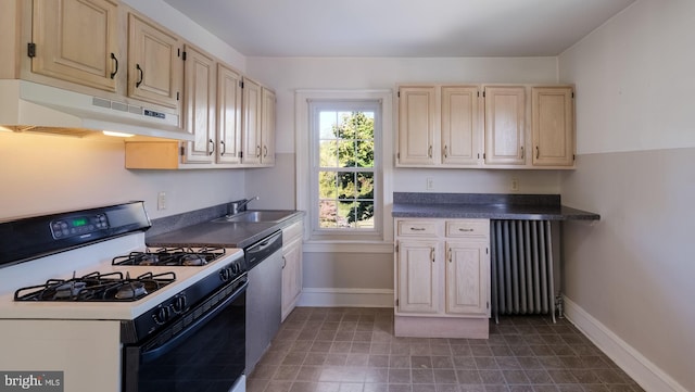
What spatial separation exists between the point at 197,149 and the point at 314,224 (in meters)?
1.69

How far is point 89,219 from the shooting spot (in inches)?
66.1

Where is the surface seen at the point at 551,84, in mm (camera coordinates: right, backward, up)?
(1840, -3217, 1011)

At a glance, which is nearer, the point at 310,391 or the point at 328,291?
the point at 310,391

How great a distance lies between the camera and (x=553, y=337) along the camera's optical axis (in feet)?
9.45

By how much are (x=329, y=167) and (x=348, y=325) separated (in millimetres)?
1544

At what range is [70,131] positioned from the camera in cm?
157

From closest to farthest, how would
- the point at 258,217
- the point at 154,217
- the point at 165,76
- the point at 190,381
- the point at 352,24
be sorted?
the point at 190,381
the point at 165,76
the point at 154,217
the point at 352,24
the point at 258,217

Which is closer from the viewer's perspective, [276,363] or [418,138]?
[276,363]

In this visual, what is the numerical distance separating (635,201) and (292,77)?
301 centimetres

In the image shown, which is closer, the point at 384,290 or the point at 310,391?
the point at 310,391

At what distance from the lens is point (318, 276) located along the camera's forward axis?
3.62 m

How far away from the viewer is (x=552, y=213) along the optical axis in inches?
111

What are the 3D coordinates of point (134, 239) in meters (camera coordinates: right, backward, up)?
(-1.18, -1.98, -0.24)

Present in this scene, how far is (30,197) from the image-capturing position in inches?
59.8

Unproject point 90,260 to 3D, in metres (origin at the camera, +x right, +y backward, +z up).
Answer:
(-1.21, -1.68, -0.30)

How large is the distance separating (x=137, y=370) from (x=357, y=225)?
2.68 m

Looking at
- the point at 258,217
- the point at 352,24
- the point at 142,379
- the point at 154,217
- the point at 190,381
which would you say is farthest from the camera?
the point at 258,217

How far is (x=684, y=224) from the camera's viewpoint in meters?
1.96

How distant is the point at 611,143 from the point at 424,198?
1539mm

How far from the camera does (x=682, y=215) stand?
1.97 meters

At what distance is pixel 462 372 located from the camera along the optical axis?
2.39m

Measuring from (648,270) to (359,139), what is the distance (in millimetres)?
2494
